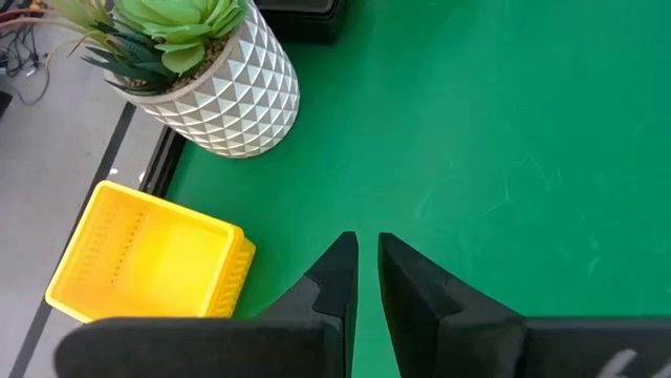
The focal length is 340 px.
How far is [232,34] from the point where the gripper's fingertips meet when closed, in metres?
0.202

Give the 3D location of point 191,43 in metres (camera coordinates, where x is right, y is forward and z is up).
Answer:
(-0.098, 0.225, 0.099)

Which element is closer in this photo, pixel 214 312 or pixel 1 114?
pixel 214 312

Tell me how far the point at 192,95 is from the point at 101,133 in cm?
174.3

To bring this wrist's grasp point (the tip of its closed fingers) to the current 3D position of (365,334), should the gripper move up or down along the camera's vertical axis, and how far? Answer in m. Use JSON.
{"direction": "down", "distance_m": 0.102}

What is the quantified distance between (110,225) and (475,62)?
38.2 cm

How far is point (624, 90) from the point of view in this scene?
286 mm

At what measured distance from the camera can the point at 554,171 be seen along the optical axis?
0.284 metres

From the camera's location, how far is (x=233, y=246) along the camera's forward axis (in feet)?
0.875

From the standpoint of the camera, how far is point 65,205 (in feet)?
5.150

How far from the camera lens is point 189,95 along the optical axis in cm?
24.4

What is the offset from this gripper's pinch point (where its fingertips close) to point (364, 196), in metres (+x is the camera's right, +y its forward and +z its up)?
(0.014, 0.210, 0.015)

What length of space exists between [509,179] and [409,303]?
25.5cm

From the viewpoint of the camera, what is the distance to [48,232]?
1.554m

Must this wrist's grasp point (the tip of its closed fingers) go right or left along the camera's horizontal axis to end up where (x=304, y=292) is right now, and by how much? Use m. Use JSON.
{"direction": "left", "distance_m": 0.017}

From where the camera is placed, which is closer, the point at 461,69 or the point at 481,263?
the point at 481,263

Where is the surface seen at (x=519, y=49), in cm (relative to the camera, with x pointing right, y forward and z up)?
(17.1, 31.8, 13.4)

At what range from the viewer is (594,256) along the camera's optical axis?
0.858 ft

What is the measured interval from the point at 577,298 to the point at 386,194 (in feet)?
0.557

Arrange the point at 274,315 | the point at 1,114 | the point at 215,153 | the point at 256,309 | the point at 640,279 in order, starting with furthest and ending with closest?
the point at 1,114 > the point at 215,153 > the point at 256,309 > the point at 640,279 > the point at 274,315

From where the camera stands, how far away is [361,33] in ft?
1.203

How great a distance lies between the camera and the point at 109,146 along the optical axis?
5.217ft

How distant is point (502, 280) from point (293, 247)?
0.606 feet

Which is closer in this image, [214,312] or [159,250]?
[214,312]

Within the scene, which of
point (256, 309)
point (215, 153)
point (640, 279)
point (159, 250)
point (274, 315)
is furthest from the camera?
point (215, 153)

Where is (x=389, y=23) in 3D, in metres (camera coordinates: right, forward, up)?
(0.055, 0.361, 0.180)

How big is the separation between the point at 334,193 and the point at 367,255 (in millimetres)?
67
